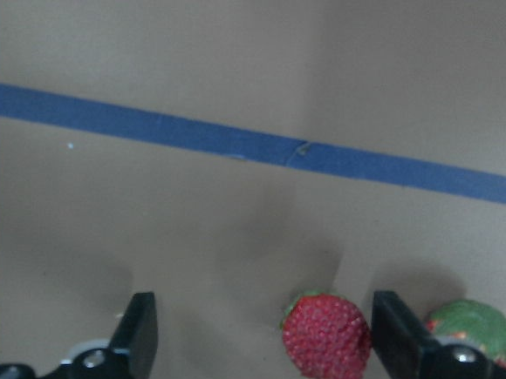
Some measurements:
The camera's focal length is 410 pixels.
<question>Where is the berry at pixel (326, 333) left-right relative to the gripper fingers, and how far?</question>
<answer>2.0 cm to the right</answer>
